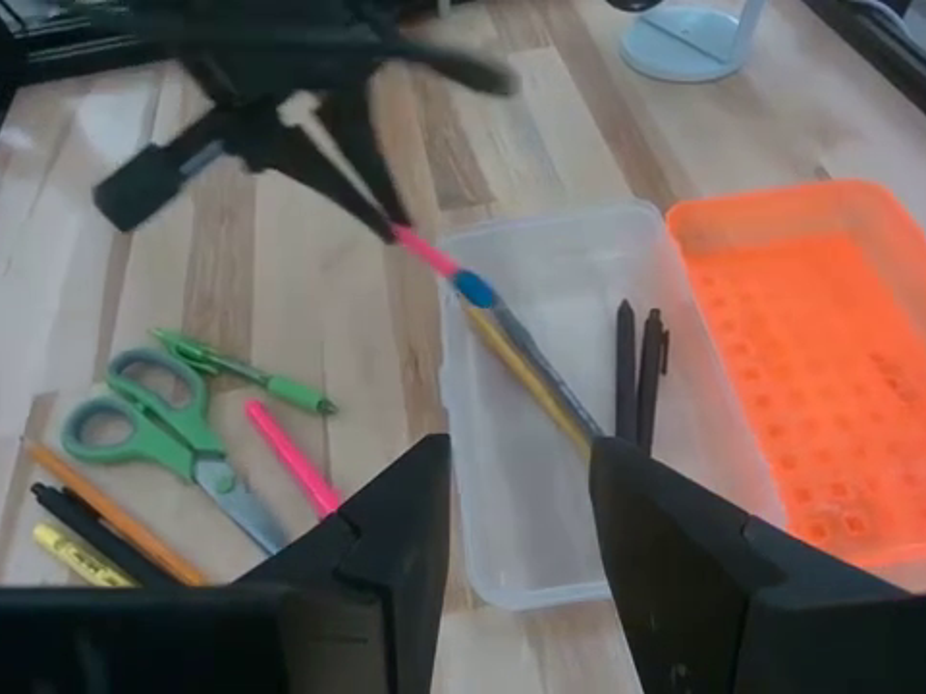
### Which object is closer to the gripper's fingertips in 3D space, the yellow pen @ column 72, row 556 or the yellow pencil @ column 489, row 330? Format: JSON
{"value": "yellow pencil"}

### Which is the farther of the orange pencil @ column 134, row 531 and the pink pen @ column 321, row 494 from the gripper's fingertips? Format: JSON
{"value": "orange pencil"}

### Which direction must the dark pen @ column 626, row 319 be moved, horizontally, to be centred in the photograph? Format: JSON
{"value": "left"}

### Hey, in this wrist-cam shot, is the orange pencil @ column 134, row 531 down or up from the dark pen @ column 626, row 319? Format: JSON
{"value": "down"}

